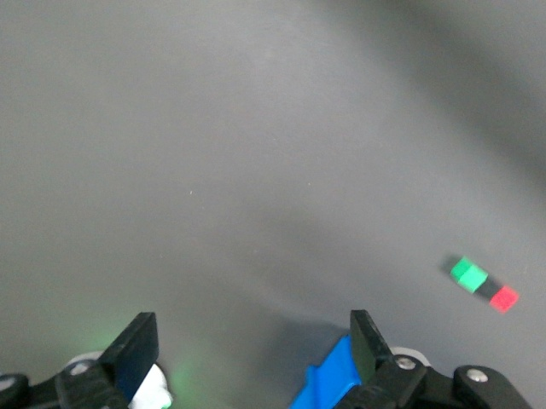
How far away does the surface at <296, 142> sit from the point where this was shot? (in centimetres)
approximately 55.7 centimetres

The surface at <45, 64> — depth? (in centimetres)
approximately 55.5 centimetres

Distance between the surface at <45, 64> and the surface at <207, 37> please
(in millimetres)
approximately 285 millimetres

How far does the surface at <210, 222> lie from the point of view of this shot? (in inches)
approximately 24.0 inches

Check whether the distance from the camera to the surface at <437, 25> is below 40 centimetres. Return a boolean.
false

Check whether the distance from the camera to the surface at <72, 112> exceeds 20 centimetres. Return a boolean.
true

